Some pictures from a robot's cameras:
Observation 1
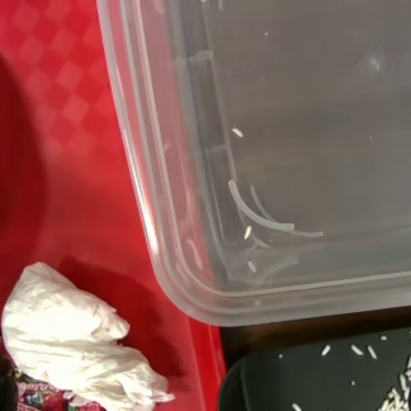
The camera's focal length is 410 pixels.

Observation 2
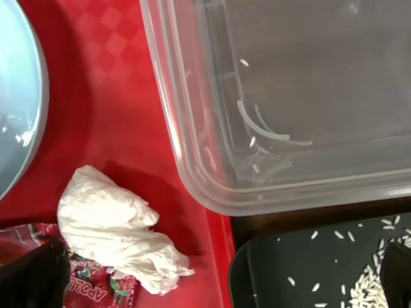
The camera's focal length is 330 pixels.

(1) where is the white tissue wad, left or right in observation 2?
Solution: Left.
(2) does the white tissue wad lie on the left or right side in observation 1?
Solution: Left.
